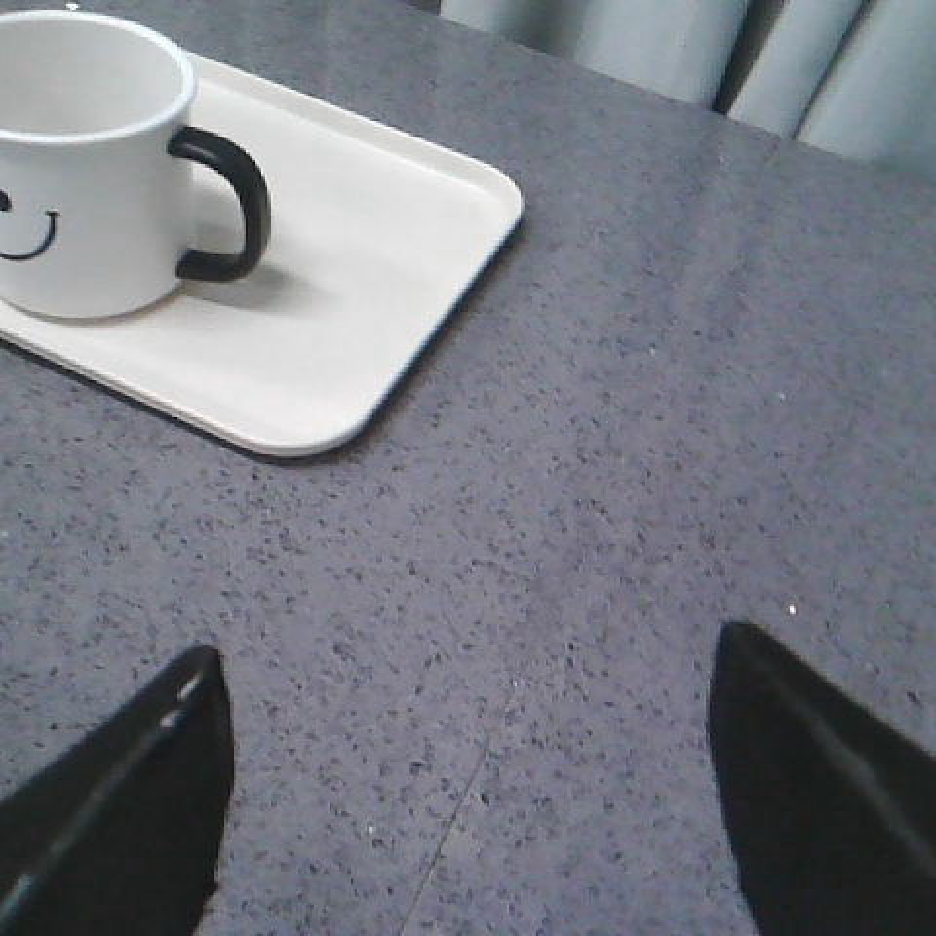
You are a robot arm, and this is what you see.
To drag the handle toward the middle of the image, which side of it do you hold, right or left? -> right
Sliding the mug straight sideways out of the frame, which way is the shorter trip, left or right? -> left
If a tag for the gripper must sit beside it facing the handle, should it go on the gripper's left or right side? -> left
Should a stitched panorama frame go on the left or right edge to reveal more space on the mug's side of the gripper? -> left
